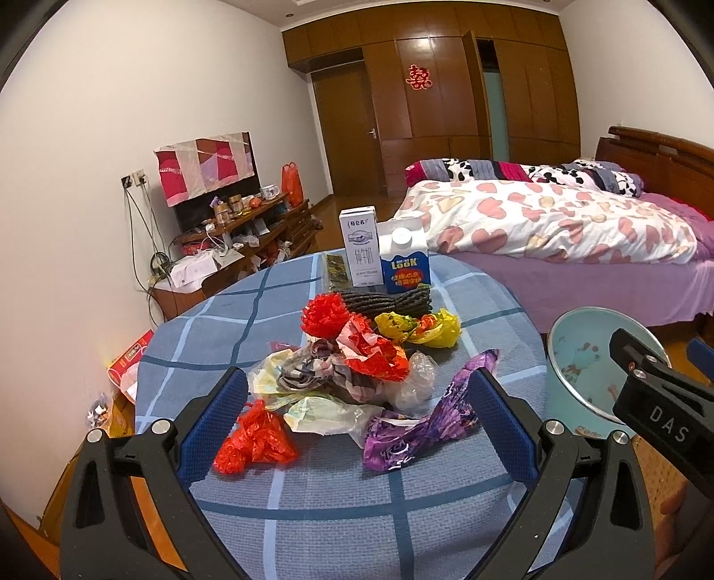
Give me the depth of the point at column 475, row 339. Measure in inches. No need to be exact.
Approximately 12 inches.

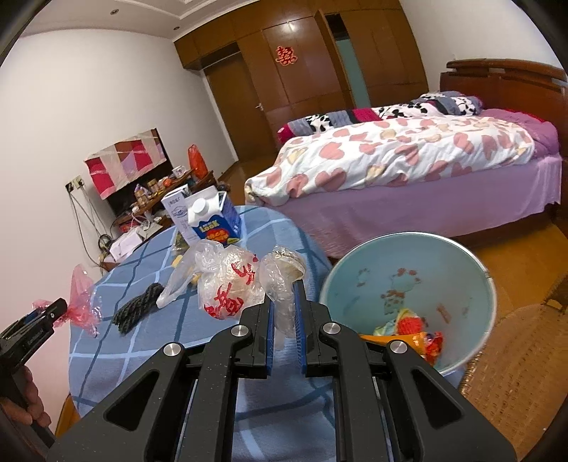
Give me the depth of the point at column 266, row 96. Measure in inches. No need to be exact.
Approximately 112 inches.

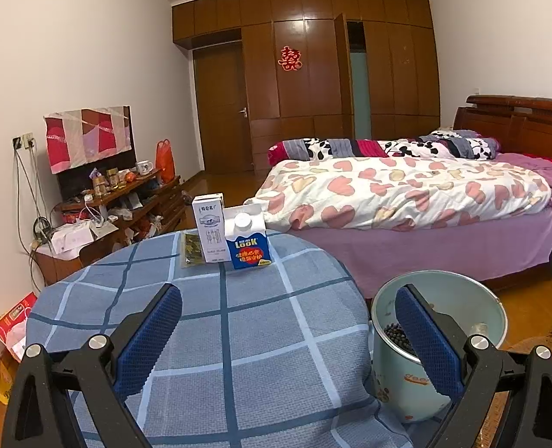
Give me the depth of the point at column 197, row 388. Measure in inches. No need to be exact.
Approximately 10 inches.

